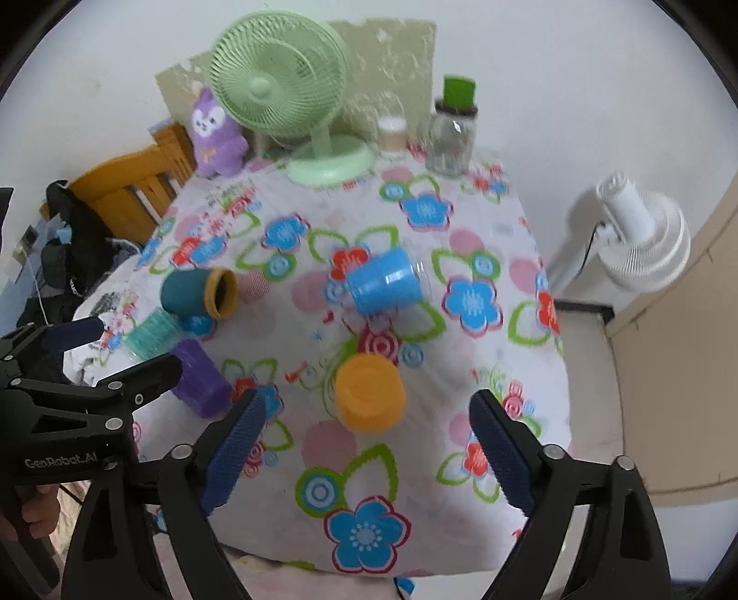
Suppose the green lid near (459, 92) leans over sideways onto the green fan near (281, 88). Which side of the green lid near (459, 92) should be propped, right or left, camera's view?
=> left
Which thirds line could the purple plush toy near (217, 136) reach without crossing the centre of the frame: left or right?
=> left
After rotating the photo 90 degrees counterclockwise, is the green fan near (281, 88) lower or higher than the green lid near (459, 92)?
=> lower
If a divider is placed between the orange cup near (369, 393) and the purple plush toy near (217, 136), on which side of it in the image does the orange cup near (369, 393) end up, right or left?
=> right
